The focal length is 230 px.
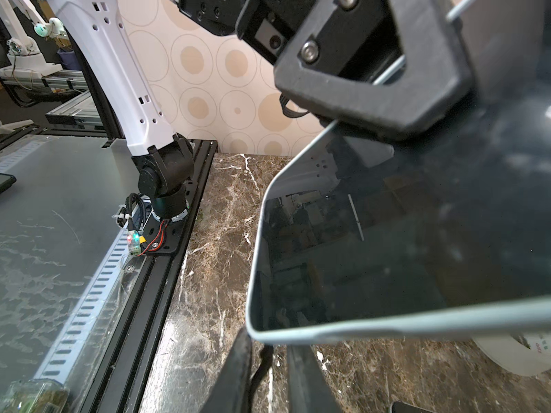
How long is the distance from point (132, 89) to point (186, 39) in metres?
0.338

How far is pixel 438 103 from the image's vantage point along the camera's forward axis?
0.175ft

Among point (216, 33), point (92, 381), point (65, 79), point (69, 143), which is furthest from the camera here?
point (65, 79)

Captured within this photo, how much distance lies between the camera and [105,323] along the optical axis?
31.5 cm

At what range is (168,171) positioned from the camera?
36.7cm

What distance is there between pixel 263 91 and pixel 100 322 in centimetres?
58.8

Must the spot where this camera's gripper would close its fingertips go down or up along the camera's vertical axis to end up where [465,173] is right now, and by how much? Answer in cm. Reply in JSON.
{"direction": "up", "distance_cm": 5.6}

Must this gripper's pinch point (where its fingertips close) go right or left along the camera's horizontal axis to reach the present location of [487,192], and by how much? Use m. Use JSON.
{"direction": "right", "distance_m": 0.043}

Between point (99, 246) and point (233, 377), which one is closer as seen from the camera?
point (233, 377)

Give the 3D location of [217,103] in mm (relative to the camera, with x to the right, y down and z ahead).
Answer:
(-165, -274, 649)

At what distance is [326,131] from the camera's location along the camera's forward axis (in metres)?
0.094

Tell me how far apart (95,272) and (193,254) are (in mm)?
152

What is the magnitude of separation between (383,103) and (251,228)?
1.370ft

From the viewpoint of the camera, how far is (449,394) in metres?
0.299

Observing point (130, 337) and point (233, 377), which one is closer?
point (233, 377)

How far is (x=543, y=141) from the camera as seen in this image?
40 millimetres

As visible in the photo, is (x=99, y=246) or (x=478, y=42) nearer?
(x=478, y=42)

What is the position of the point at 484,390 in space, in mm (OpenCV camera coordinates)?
(271, 223, 307)

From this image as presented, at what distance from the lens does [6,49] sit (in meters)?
0.884

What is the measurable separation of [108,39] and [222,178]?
33.4 cm

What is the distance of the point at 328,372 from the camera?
0.303 metres

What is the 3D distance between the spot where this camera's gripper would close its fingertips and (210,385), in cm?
25.3

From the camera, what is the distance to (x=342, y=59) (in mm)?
97

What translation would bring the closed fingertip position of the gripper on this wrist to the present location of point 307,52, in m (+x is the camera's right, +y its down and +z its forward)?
(0.017, -0.110, 0.002)

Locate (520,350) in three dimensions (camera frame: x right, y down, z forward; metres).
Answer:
(0.316, 0.174, 0.306)

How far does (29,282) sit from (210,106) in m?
0.522

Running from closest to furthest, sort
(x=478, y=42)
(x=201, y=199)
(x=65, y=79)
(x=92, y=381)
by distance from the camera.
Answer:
(x=478, y=42), (x=92, y=381), (x=201, y=199), (x=65, y=79)
